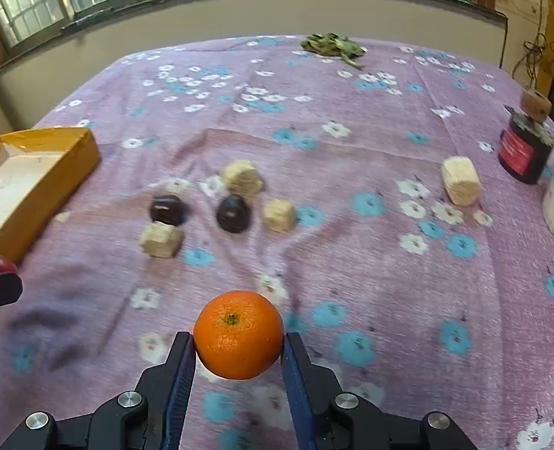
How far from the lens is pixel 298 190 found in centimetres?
24.4

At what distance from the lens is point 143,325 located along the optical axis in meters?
0.17

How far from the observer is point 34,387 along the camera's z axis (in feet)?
0.46

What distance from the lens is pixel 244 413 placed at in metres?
0.14

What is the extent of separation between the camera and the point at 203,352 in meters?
0.10

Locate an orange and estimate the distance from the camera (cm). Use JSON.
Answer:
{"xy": [238, 334], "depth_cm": 10.3}

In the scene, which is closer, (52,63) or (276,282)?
(276,282)

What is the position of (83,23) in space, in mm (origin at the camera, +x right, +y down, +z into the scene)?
(-859, -1004, 1050)

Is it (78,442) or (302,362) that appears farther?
(302,362)

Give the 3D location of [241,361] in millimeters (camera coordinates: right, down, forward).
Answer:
(-12, 48, 101)

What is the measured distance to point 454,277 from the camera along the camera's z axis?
18.4 cm

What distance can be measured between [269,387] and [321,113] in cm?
28.2

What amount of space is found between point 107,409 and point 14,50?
7.420 ft

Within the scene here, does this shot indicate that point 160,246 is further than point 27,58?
No

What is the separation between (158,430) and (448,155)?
1.045 ft

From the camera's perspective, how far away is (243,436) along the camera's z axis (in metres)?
0.13

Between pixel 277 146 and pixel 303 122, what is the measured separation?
2.07 inches

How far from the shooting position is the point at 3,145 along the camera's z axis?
0.34 meters
